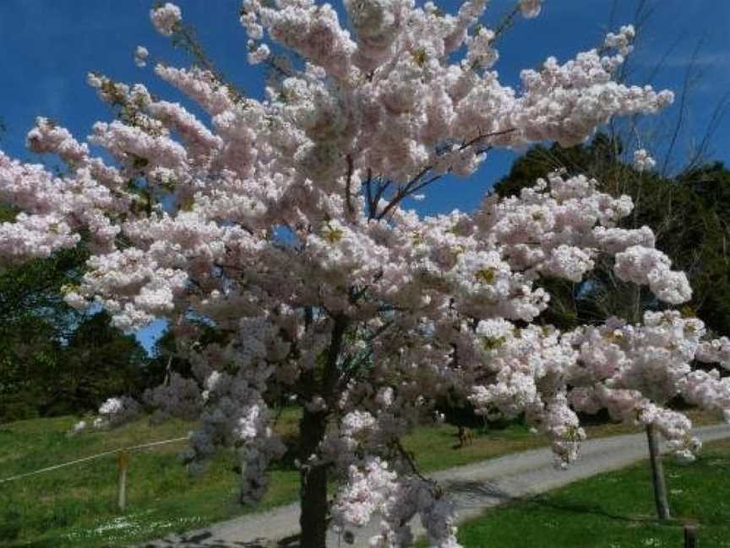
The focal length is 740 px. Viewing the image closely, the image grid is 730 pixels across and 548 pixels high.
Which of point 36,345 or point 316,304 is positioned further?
point 36,345

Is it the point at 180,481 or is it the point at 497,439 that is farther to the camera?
the point at 497,439

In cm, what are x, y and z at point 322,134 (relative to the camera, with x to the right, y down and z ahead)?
(-27, -88, 462)

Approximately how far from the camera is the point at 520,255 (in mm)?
5805

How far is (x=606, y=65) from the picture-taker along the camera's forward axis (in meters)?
6.35

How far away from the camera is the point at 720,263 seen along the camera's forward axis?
57.7ft

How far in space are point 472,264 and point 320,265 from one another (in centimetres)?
95

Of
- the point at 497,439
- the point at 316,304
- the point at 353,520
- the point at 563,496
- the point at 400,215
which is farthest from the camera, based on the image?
the point at 497,439

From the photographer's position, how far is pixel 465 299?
452 cm

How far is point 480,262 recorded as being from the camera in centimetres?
439

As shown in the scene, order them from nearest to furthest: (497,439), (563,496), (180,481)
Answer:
(563,496), (180,481), (497,439)

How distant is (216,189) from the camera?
6477 mm

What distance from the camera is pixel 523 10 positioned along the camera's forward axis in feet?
20.6

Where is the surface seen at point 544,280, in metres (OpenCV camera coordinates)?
(3.88, 0.14, 15.93)

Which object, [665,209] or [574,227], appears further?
[665,209]

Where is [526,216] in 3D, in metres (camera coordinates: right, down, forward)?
(1.23, -0.43, 5.61)

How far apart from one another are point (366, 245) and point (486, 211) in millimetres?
1450

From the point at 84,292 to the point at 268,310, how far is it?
141 cm

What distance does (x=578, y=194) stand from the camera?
6102 mm

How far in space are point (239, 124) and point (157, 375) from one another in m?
8.85

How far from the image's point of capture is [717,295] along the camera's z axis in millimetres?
25219

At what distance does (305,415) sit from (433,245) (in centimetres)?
247

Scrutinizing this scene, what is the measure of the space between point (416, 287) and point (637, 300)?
29.2 feet
